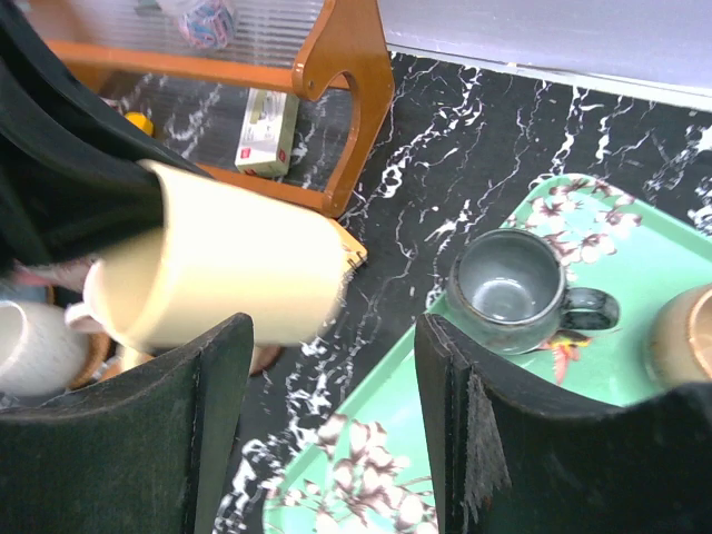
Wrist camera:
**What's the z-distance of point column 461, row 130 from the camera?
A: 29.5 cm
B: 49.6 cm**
B

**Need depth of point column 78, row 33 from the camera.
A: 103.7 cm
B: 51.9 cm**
B

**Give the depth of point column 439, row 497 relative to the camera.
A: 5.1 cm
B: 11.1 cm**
B

